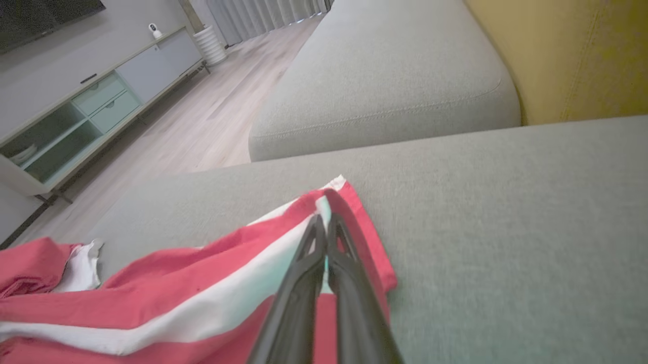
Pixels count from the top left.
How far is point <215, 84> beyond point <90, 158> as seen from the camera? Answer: 22.2 inches
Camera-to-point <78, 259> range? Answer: 14.4 inches
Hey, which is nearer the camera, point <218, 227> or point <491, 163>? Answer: Point <491, 163>
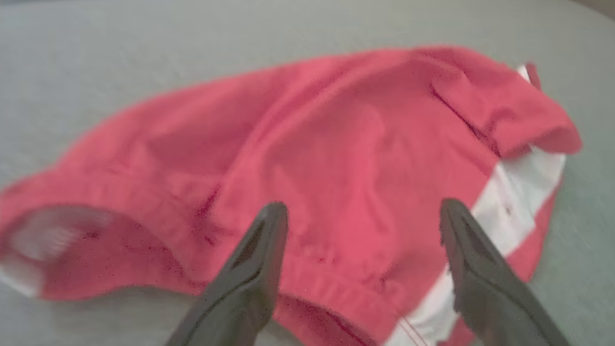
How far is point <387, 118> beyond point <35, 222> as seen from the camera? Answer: 2.8 inches
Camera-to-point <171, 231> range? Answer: 6.2 inches
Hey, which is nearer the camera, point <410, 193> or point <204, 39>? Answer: Point <410, 193>
